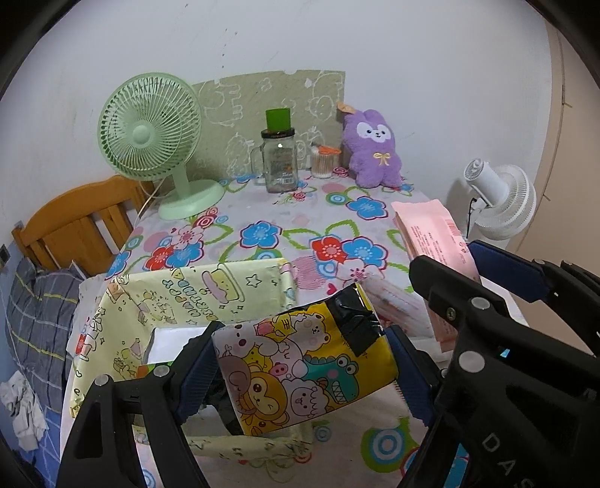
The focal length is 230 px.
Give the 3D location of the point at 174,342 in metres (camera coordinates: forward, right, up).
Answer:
(0.233, -0.152, -0.095)

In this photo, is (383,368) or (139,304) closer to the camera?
(383,368)

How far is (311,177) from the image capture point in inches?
22.28

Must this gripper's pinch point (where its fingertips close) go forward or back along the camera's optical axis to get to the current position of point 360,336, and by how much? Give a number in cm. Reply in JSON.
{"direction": "back", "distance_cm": 3.5}

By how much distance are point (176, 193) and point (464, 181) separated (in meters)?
0.980

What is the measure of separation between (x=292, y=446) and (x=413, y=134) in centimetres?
76.5

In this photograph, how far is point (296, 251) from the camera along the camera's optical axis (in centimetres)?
35.7

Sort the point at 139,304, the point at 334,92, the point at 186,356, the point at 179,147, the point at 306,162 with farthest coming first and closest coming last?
the point at 306,162
the point at 334,92
the point at 179,147
the point at 139,304
the point at 186,356

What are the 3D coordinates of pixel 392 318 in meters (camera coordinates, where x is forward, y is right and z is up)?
(0.255, 0.106, -0.066)

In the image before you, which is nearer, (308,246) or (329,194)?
(308,246)

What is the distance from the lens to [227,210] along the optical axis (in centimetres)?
46.4

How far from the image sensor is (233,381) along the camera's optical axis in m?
0.086

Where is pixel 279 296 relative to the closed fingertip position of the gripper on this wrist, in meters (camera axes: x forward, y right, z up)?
(0.091, -0.022, 0.002)

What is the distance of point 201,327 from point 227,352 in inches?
6.93

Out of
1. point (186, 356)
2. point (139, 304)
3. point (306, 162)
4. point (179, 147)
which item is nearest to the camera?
point (186, 356)

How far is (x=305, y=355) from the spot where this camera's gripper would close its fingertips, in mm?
38

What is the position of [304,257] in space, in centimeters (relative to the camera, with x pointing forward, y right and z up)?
(34.5, 0.2, 0.7)

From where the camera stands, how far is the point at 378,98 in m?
0.491

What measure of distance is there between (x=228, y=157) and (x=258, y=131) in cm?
10.8

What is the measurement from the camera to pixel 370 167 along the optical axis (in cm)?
48.8

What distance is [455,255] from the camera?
10.7 cm

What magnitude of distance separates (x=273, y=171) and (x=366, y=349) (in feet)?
1.467

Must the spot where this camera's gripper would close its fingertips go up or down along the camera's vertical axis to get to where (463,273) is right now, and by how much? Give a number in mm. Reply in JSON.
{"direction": "up", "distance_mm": 29}

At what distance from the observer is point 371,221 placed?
0.411 metres

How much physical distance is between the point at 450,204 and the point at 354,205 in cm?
58.4

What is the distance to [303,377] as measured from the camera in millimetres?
88

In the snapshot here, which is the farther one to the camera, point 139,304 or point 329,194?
point 329,194
